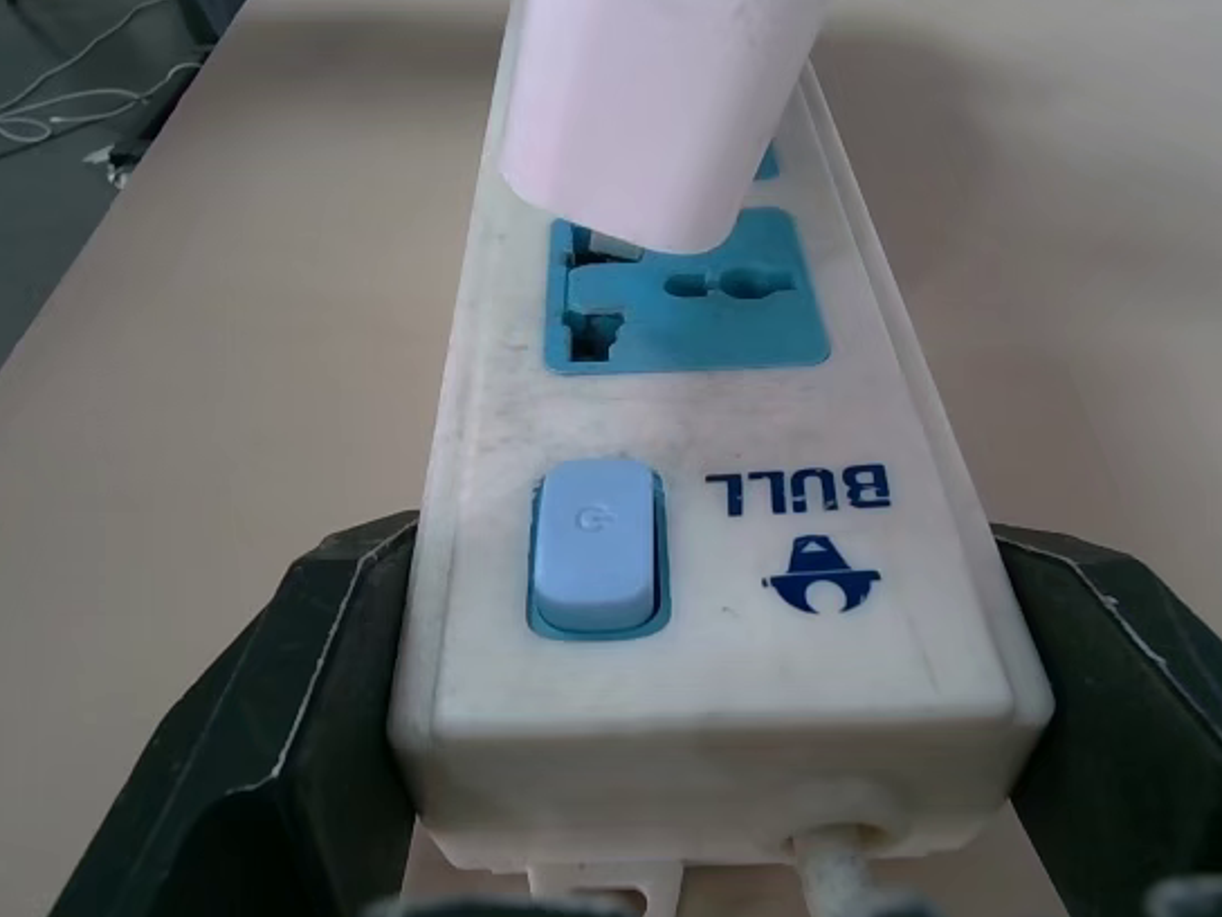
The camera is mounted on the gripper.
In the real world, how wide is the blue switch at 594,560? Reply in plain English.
To grasp the blue switch at 594,560, the gripper must open about 0.4 inches.
